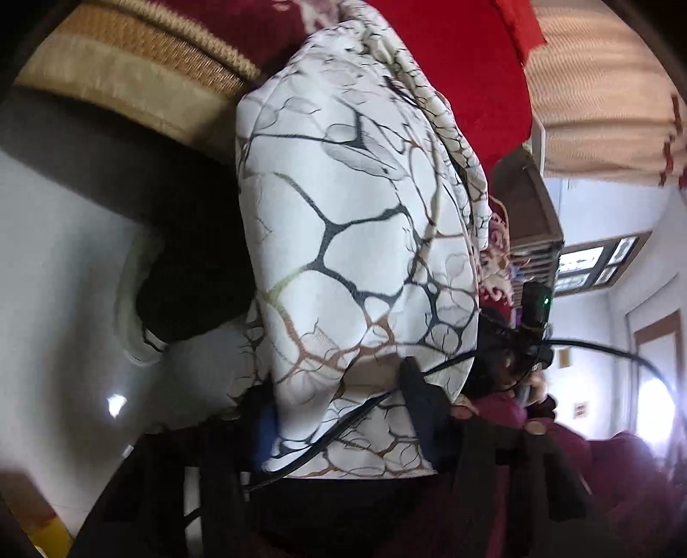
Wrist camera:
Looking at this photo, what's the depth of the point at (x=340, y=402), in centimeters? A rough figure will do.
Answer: Around 10cm.
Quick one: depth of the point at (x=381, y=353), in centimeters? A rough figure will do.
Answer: Roughly 11cm from the viewpoint.
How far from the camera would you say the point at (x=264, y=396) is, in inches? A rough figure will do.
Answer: The depth is 3in.
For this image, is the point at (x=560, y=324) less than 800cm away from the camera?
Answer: Yes
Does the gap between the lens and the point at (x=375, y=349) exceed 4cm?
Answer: Yes
